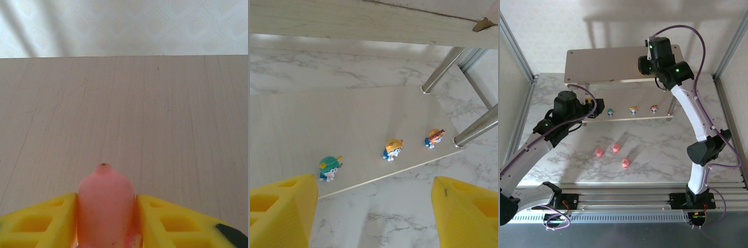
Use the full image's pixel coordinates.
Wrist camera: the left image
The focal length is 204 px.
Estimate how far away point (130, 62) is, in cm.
17.0
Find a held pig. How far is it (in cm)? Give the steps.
Position in the image: (105, 181)
Endpoints: (78, 205), (134, 205)
Span in pixels = 134 - 78 = 56 px
True span ≈ 2.4 cm
Depth = focal length * true span / span in pixels = 204 * 2.4 / 56 = 8.7 cm
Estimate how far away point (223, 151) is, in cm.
11.8
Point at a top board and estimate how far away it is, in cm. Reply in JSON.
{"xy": [106, 103], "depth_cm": 14.9}
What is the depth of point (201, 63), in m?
0.159
